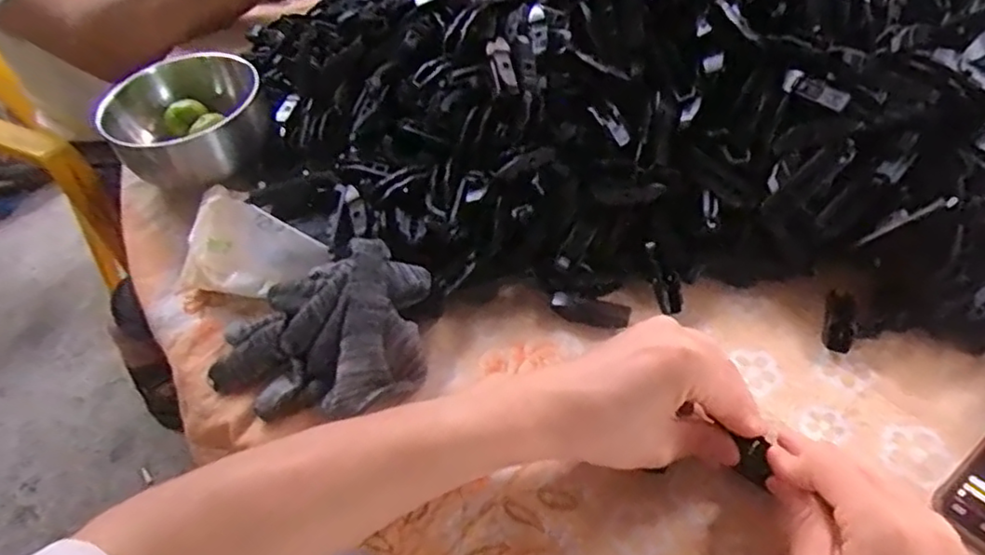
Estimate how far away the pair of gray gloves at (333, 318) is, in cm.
40.6
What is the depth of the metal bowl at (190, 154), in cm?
52.0
